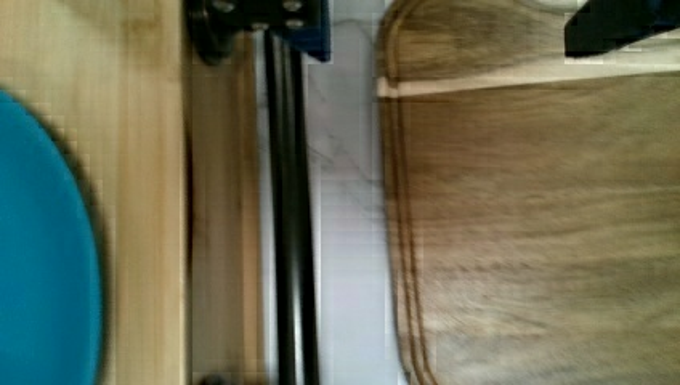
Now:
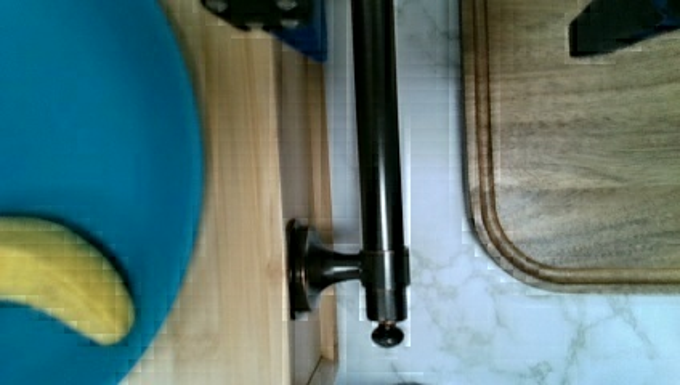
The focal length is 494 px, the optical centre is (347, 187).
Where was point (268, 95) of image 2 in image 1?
[174, 257]
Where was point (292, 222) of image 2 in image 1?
[205, 379]
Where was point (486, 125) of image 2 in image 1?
[411, 269]
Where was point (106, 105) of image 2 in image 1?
[17, 267]
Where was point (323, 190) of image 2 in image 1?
[253, 336]
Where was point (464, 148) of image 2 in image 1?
[393, 290]
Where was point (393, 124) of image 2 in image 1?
[307, 277]
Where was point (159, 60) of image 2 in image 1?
[67, 228]
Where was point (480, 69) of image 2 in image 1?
[402, 215]
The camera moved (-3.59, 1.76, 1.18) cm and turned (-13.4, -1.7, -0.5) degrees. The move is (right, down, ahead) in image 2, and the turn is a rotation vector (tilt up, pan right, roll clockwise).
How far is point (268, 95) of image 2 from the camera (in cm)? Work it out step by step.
Same point in image 1: (174, 257)
Lens distortion: small
Without the rotation = (174, 257) rotated by (13.4, 1.7, 0.5) degrees = (191, 139)
Parallax in x = 191 - 268 = -77 px
Pixels from centre = 191 - 347 = -156 px
Depth = (focal length * move right - pixels from centre * move ahead) / parallax = (494 * (-3.59) - (-156) * 1.18) / (-77) = (-1773.46 - (-184.08)) / (-77) = -1589.38 / (-77) = 20.6 cm
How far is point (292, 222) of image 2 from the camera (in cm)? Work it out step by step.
Same point in image 1: (205, 379)
Lens distortion: small
Without the rotation = (205, 379) rotated by (13.4, 1.7, 0.5) degrees = (228, 253)
Parallax in x = 228 - 292 = -64 px
Pixels from centre = 228 - 347 = -119 px
Depth = (focal length * move right - pixels from centre * move ahead) / parallax = (494 * (-3.59) - (-119) * 1.18) / (-64) = (-1773.46 - (-140.42)) / (-64) = -1633.04 / (-64) = 25.5 cm
